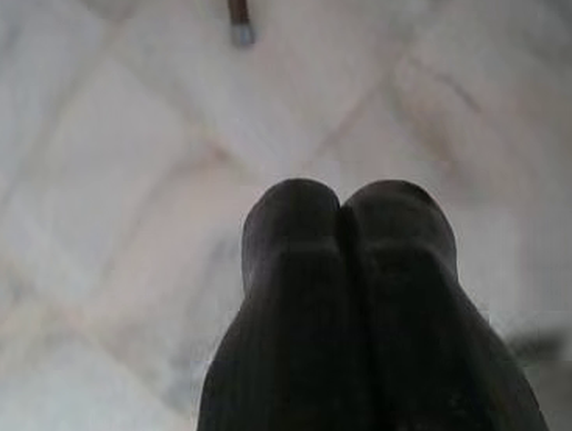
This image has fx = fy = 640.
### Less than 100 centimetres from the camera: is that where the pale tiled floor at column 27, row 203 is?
yes

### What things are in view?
Dark gripper fingers, marble-like tiled floor, brown leg-like object with grey tip

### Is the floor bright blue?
No, the floor is pale, whitish with faint brownish tones.

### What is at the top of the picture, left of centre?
It is the end of a thin brown object, perhaps a furniture leg, with a grey tip.

